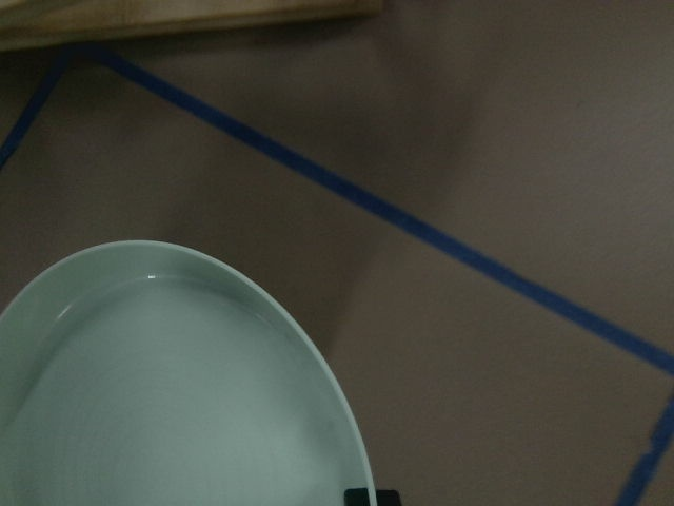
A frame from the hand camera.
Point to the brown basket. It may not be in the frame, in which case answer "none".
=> none
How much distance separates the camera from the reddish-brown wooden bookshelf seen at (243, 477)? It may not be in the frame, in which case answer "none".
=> none
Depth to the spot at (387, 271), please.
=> Roughly 25.7 centimeters.
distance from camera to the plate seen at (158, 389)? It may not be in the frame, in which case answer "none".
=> Roughly 18.8 centimeters.
